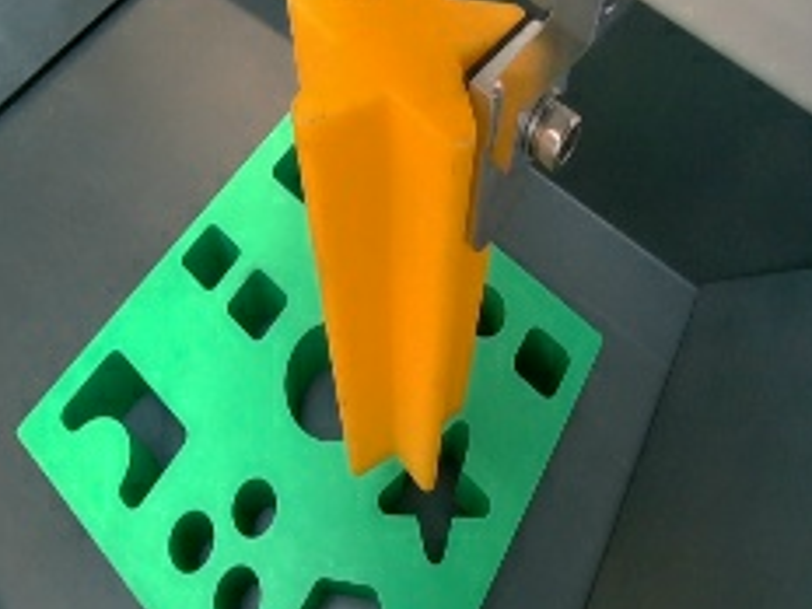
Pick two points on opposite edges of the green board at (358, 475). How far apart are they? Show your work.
True size ~ 22.7 cm
Edges: (138, 294), (489, 584)
Size in the image = sqrt((489 - 138)**2 + (584 - 294)**2) = 455 px
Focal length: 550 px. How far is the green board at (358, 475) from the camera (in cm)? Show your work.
Depth = focal length * true size / size in the image = 550 * 22.7 / 455 = 27.4 cm
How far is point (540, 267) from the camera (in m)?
0.390
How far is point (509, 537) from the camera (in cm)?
27.2
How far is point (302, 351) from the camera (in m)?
0.319
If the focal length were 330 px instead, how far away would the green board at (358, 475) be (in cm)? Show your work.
Depth = focal length * true size / size in the image = 330 * 22.7 / 455 = 16.5 cm
